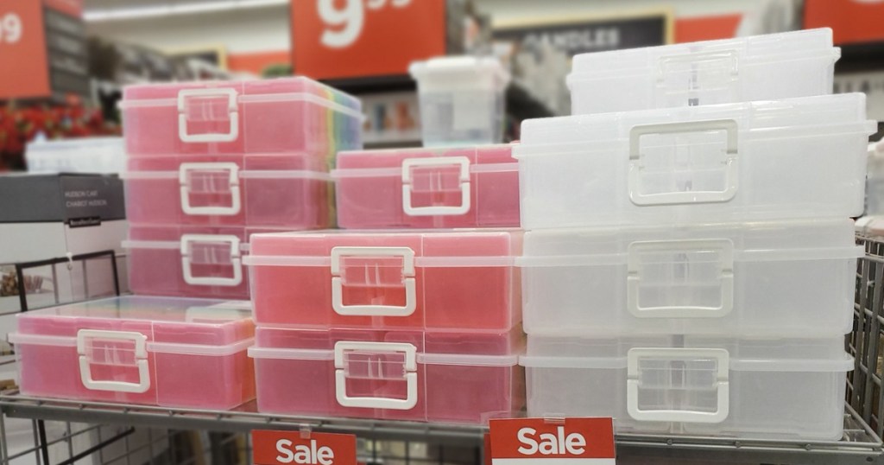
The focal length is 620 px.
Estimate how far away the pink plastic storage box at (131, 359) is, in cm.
86.0
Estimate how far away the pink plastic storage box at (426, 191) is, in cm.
93.3
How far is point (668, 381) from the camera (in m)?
0.691
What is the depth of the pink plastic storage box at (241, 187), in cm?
100.1
